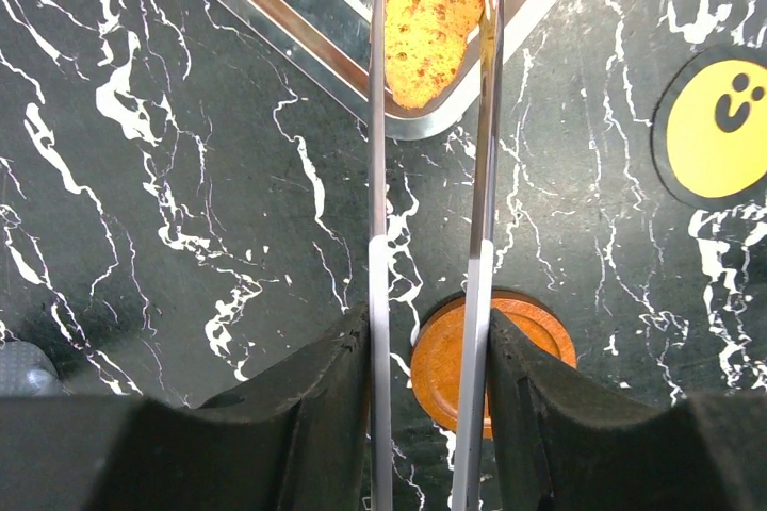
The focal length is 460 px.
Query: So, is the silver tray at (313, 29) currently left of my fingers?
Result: yes
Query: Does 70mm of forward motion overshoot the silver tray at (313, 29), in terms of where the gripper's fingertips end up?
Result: no
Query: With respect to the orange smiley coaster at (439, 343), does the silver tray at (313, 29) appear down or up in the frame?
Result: up
